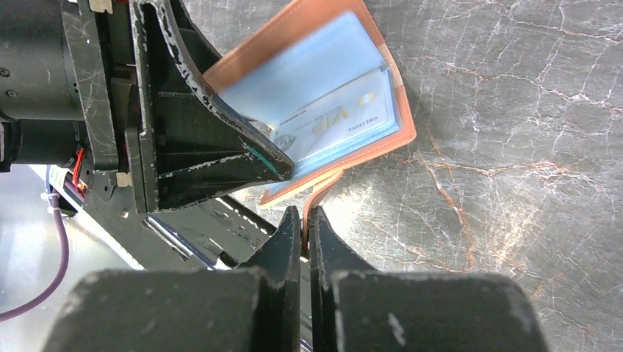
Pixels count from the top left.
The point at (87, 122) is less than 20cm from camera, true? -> yep
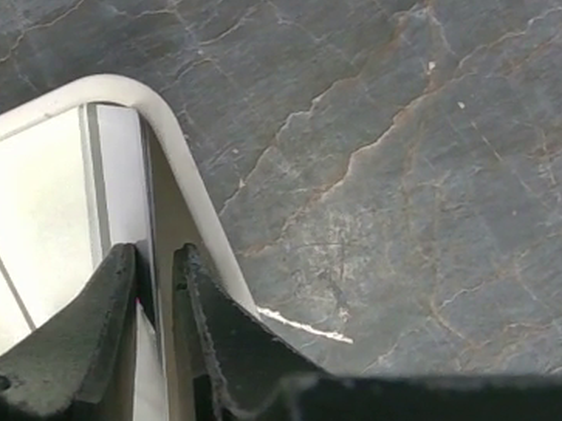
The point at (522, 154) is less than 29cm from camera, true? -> yep
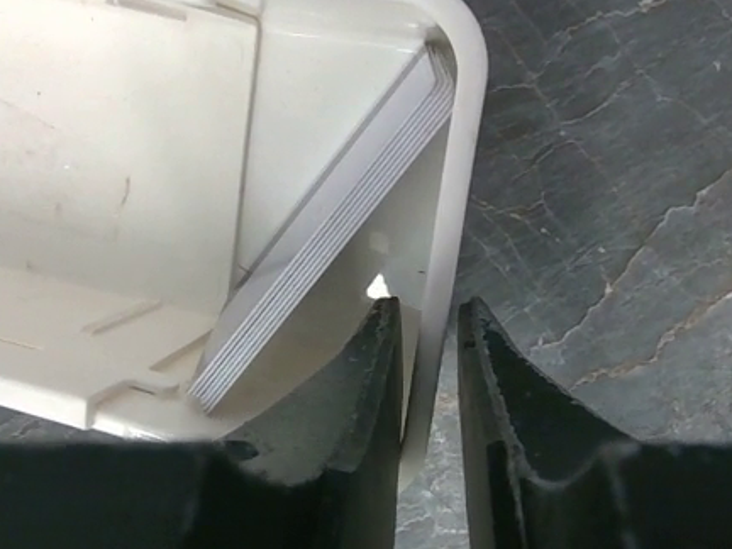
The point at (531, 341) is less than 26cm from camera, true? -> yep
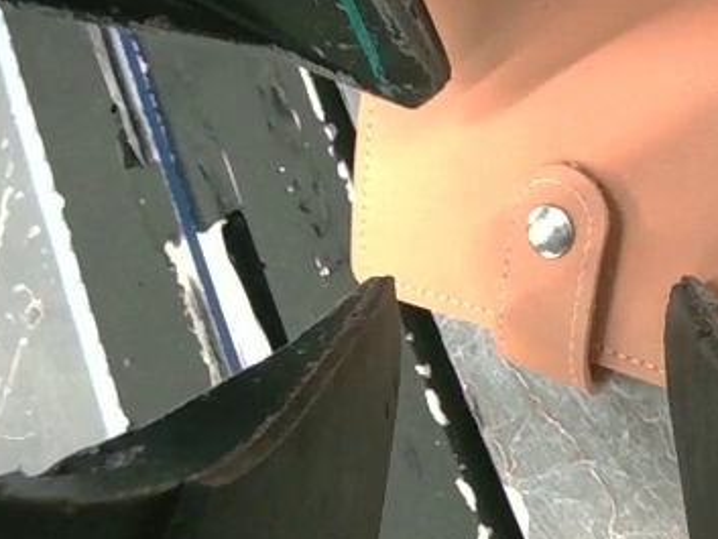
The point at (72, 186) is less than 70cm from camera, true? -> yep
